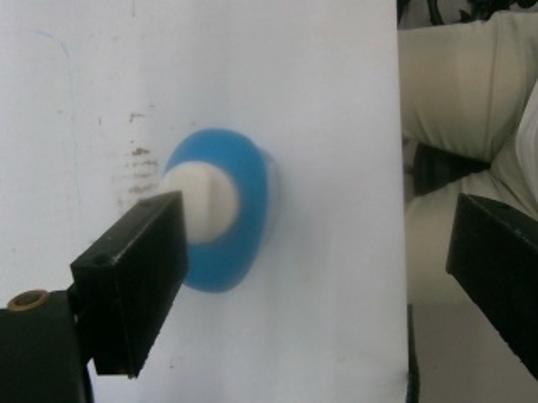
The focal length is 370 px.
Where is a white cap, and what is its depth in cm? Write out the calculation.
Location: (197, 178)
Endpoints: (184, 163), (222, 234)
Span in pixels = √((222 − 184)² + (234 − 163)²) = 81 px
Actual span ≈ 3.2 cm
Depth = focal length × actual span ÷ span in pixels = 370 × 3.2 ÷ 81 = 14.6 cm
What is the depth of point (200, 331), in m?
0.34
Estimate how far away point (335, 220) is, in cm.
33.3
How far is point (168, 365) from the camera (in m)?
0.34
